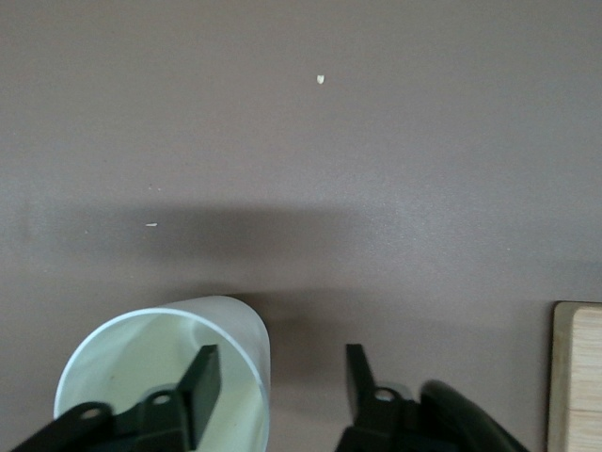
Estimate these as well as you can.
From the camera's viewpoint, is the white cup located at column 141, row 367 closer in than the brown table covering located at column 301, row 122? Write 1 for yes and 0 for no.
1
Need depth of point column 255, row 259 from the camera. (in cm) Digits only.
20.7
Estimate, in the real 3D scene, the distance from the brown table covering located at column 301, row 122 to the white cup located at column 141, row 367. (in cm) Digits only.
15.2
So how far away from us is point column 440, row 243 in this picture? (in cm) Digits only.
20.4
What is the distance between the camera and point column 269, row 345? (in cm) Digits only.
20.6
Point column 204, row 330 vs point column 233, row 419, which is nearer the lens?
point column 233, row 419
